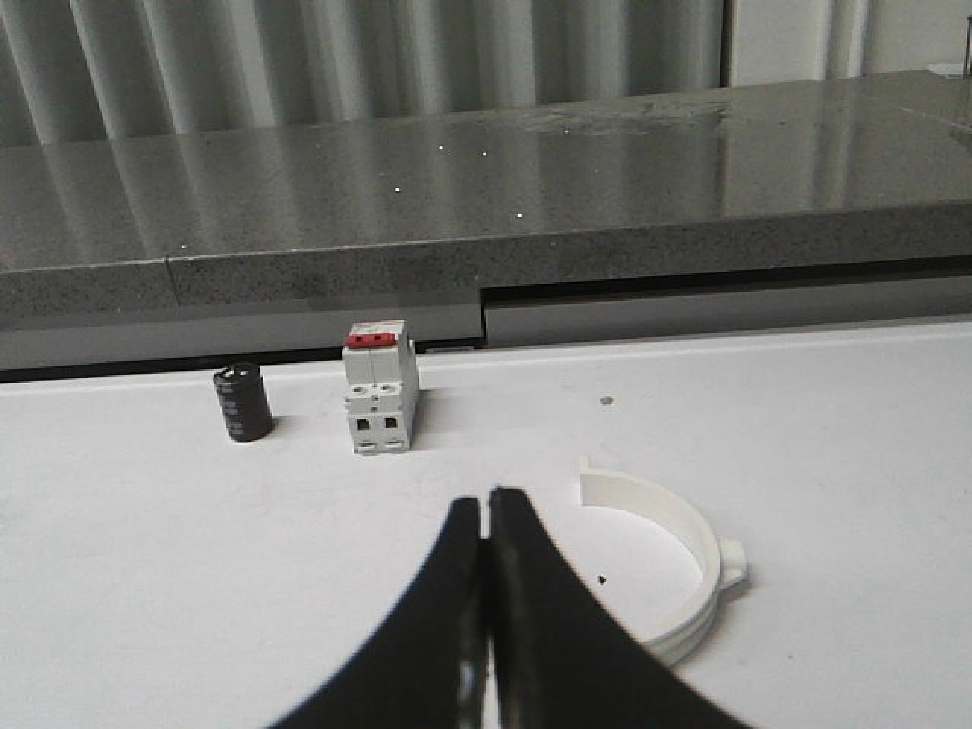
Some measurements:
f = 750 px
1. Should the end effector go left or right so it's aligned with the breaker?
Left.
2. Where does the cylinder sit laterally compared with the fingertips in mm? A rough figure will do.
Left by 163 mm.
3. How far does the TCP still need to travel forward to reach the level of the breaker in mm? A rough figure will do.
Roughly 335 mm.
